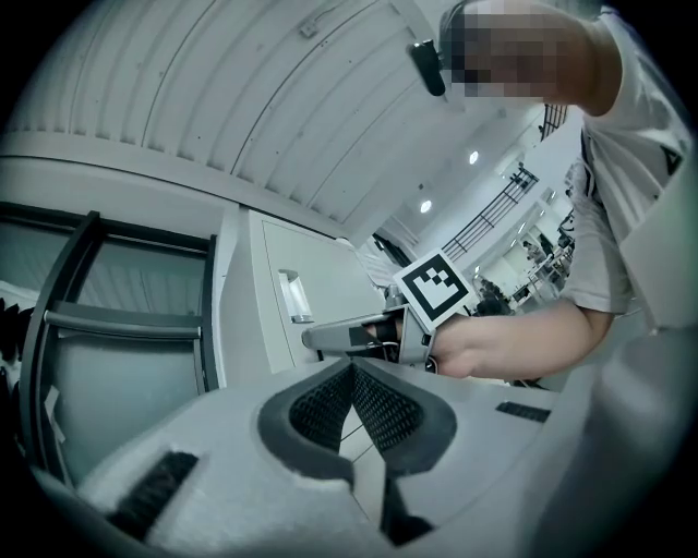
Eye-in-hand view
1. Distance from camera to the point at <486, 191> minus distance to the point at <402, 129>: what is it?
1: 89.1 inches
2: 147.6 inches
2
2. Which of these two is further from the camera: the point at <370, 269>, the point at <238, 143>?
1: the point at <238, 143>
2: the point at <370, 269>
1
3. Find the real distance, not the image one, between the point at <394, 161> and the point at <238, 143>.
1: 263.3 inches
2: 120.2 inches
3: 54.9 inches
4: 576.6 inches
3
4. Report the depth value at the point at <394, 161>.
1: 36.9 inches
2: 56.6 inches
2
